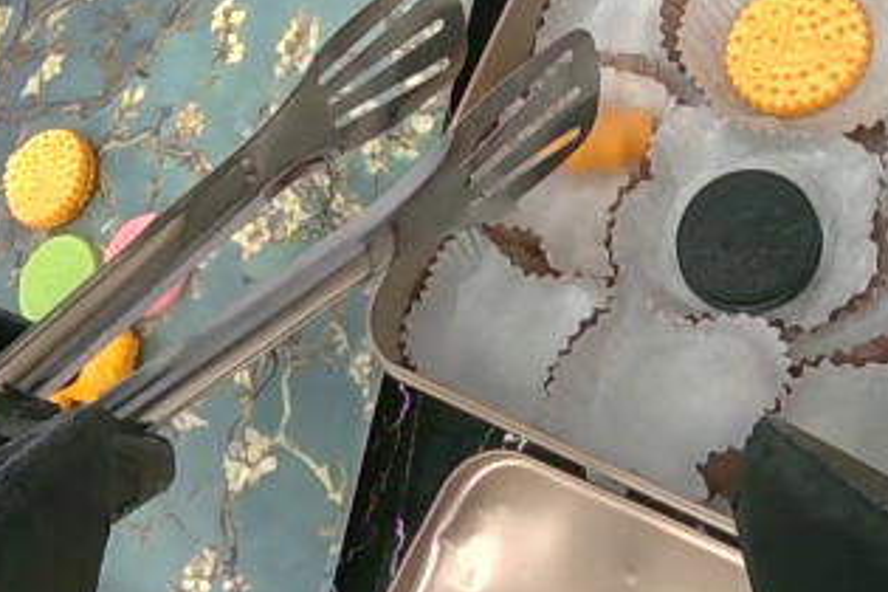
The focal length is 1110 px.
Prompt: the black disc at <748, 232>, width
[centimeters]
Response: Approx. 4.5cm

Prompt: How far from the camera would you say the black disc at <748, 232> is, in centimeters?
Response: Approx. 35.7cm

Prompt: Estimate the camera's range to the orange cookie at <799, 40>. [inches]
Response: Approx. 14.4in

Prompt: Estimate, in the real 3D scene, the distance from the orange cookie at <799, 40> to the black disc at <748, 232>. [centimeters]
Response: Approx. 6.8cm

